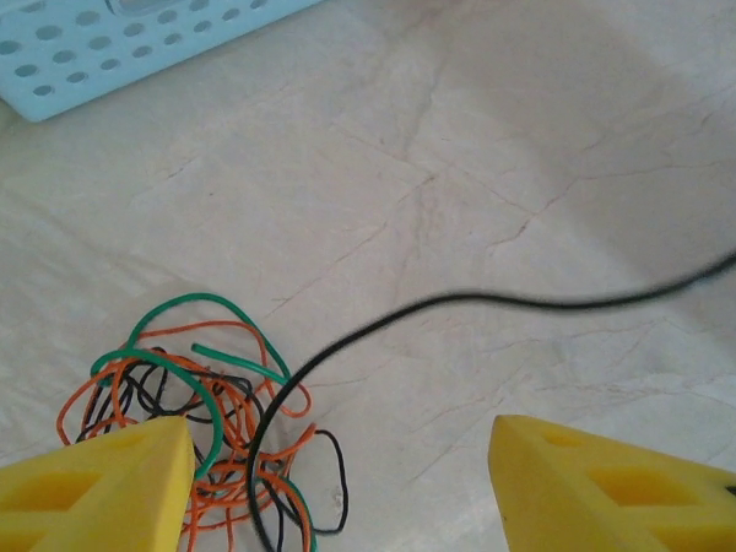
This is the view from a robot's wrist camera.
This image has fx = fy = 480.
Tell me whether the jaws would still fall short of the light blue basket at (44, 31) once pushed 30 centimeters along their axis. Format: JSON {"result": false}
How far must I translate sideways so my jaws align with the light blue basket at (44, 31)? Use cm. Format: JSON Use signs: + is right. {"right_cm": -10.5}
